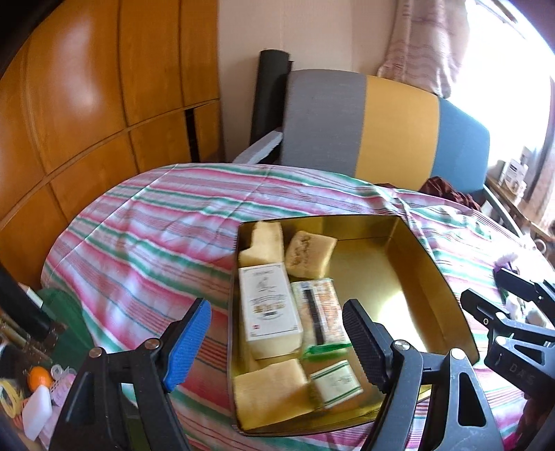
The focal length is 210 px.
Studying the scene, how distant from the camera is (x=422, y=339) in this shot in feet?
0.698

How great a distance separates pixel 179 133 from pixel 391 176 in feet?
3.501

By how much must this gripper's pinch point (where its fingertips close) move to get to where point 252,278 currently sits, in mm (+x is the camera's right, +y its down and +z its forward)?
(-27, 6, 104)

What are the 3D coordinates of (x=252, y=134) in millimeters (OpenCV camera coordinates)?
(-132, -600, 1073)

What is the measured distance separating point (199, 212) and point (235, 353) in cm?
31.7

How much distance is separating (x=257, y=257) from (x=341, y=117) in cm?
87.4

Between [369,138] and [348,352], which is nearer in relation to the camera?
[348,352]

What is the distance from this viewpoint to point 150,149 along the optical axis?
0.755 meters

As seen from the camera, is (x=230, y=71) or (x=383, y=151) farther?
(x=230, y=71)

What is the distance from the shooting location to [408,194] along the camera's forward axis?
0.535 m

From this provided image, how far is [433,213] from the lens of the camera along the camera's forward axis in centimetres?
41.9

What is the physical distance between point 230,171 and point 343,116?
632 mm

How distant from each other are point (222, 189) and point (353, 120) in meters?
0.721

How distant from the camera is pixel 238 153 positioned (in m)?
1.383

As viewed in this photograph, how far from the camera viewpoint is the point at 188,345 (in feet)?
0.262

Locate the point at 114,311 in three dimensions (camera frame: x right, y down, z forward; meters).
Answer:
(-0.235, 0.100, 0.234)

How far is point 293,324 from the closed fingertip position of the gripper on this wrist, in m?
0.074

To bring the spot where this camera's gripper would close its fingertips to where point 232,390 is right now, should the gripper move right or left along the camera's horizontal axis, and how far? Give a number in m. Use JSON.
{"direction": "left", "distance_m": 0.036}

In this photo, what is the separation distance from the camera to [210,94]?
101.9 centimetres

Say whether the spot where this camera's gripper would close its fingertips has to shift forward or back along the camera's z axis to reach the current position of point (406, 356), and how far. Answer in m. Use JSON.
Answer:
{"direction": "back", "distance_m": 0.069}

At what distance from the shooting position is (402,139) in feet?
2.513

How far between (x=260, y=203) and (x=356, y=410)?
1.319 ft

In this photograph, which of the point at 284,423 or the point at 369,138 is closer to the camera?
the point at 284,423

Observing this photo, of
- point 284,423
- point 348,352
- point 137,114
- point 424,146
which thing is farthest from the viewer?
point 424,146

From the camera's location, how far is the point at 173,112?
0.805 metres

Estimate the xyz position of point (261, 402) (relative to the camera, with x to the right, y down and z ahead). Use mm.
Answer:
(-12, 137, 145)

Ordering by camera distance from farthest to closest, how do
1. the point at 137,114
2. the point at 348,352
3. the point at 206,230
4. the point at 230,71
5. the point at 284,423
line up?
the point at 230,71 > the point at 137,114 > the point at 206,230 > the point at 348,352 > the point at 284,423
